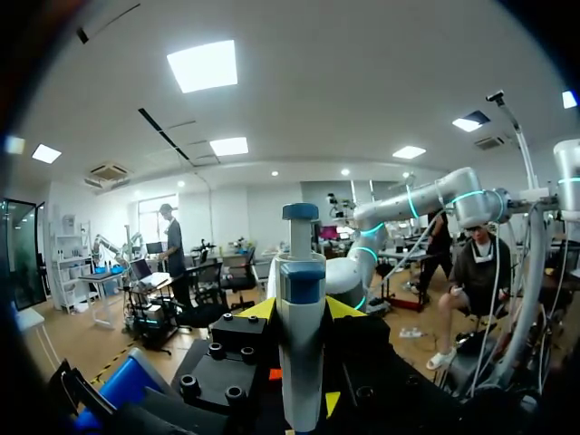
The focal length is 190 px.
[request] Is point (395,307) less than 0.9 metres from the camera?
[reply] No
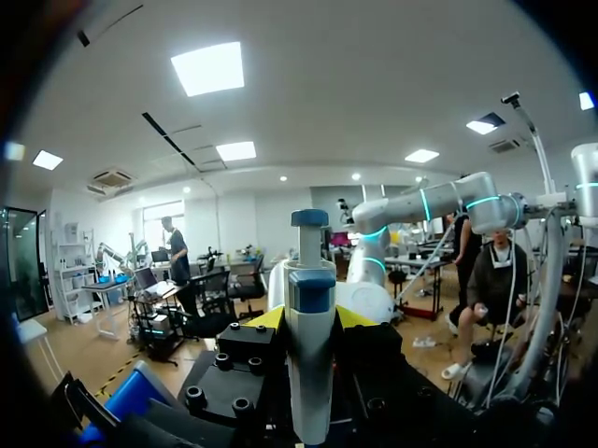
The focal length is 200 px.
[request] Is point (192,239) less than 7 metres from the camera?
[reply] Yes
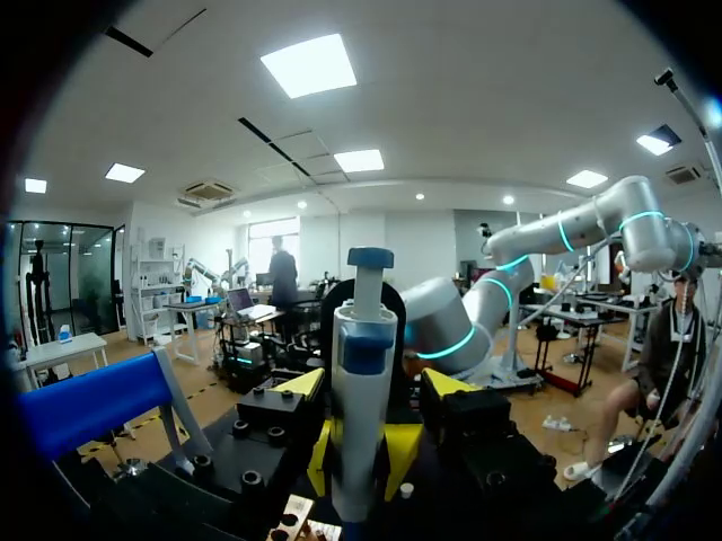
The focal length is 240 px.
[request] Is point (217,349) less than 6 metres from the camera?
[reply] Yes
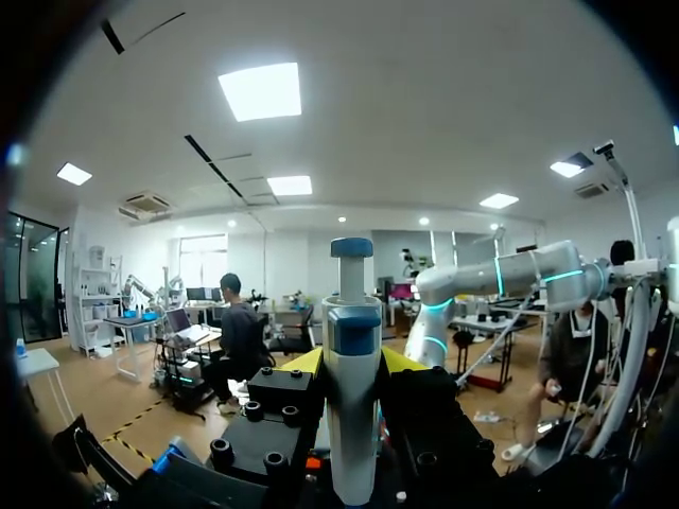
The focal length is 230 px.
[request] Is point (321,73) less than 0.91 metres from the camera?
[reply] No
